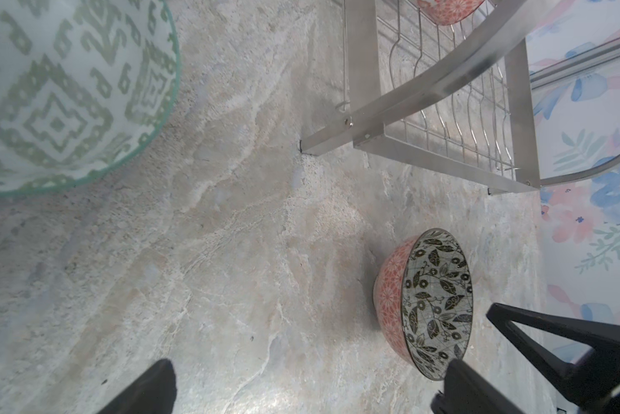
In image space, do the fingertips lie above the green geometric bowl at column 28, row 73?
No.
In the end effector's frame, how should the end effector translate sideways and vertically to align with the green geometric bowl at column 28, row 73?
Left 13.1 cm, up 8.3 cm.
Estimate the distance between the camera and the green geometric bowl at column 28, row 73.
13.0 cm.
